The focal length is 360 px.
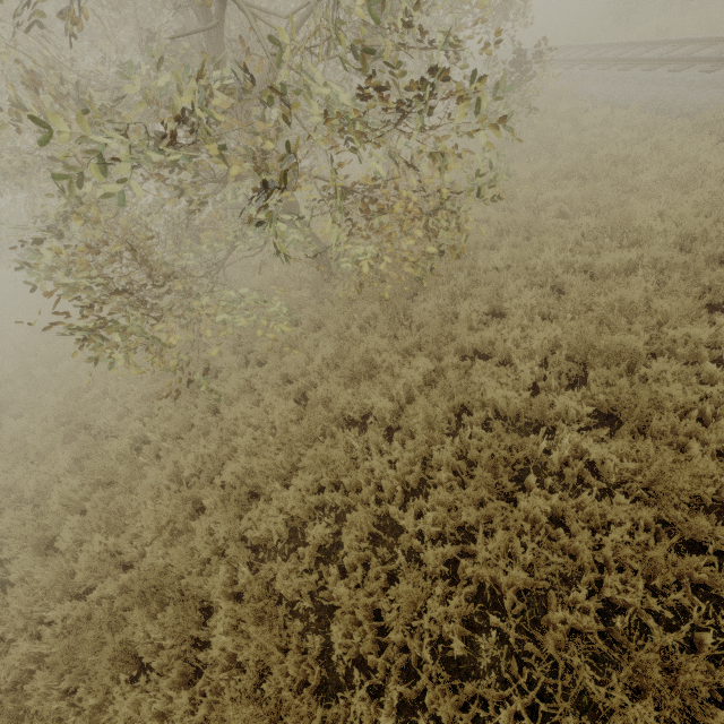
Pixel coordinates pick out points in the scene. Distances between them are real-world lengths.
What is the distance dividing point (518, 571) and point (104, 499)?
22.2 feet

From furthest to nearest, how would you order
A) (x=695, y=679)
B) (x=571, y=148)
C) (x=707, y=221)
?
(x=571, y=148) > (x=707, y=221) > (x=695, y=679)

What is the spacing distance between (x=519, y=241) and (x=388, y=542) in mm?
6733

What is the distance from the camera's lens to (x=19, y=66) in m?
5.40

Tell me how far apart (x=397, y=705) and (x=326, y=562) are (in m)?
1.61

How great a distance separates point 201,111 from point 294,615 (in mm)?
5305

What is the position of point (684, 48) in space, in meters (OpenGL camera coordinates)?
(10.93, 10.62, -12.25)

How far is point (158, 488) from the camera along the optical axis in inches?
243

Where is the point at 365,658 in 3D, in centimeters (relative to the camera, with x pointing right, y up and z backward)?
(4, -311, -379)

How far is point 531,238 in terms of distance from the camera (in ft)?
27.4

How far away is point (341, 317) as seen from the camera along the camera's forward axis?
773 cm

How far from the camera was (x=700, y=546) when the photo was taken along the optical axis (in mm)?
3672

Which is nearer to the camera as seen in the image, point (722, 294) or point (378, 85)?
point (378, 85)

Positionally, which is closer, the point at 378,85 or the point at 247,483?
the point at 378,85

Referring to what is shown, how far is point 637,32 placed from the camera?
52.6ft

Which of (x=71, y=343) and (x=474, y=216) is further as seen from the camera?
(x=71, y=343)

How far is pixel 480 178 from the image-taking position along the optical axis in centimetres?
490

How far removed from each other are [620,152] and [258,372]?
10.1 meters

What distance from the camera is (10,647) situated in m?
4.88

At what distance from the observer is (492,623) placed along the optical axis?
3686 mm

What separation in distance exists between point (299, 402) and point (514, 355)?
3932 mm

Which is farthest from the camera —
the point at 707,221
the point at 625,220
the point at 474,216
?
the point at 474,216

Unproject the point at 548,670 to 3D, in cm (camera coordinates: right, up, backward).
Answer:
(170, -282, -331)
